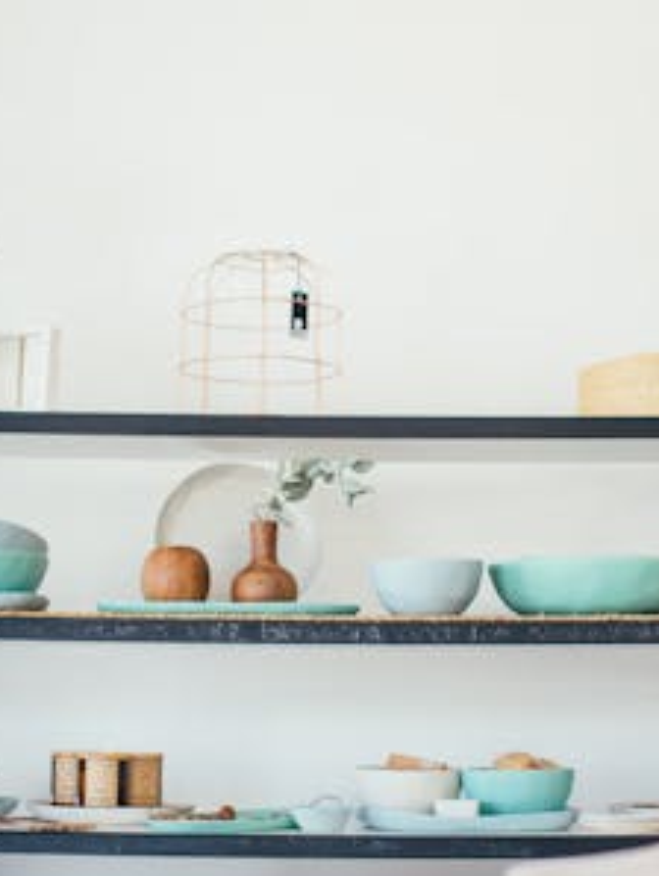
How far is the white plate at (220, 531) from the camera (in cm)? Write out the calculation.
Edges: (152, 532), (319, 532)
Actual size ≈ 27.3 cm
Size in pixels = 319 - 152 = 167 px
Focal length ≈ 1730 px
Distance from the camera = focal length · actual size / size in pixels = 1730 · 27.3 / 167 = 282.8 cm
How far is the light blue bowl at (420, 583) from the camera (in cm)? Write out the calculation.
Edges: (371, 582), (481, 582)
Actual size ≈ 16.4 cm
Size in pixels = 481 - 371 = 110 px
Distance from the camera = focal length · actual size / size in pixels = 1730 · 16.4 / 110 = 257.9 cm
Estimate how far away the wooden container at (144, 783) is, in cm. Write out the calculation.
Edges: (141, 752), (141, 808)
Actual size ≈ 8.2 cm
Size in pixels = 808 - 752 = 56 px
Distance from the camera = focal length · actual size / size in pixels = 1730 · 8.2 / 56 = 253.3 cm
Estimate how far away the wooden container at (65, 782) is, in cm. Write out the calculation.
Edges: (67, 751), (65, 806)
Actual size ≈ 8.1 cm
Size in pixels = √((67 - 65)² + (806 - 751)²) = 55 px
Distance from the camera = focal length · actual size / size in pixels = 1730 · 8.1 / 55 = 254.8 cm
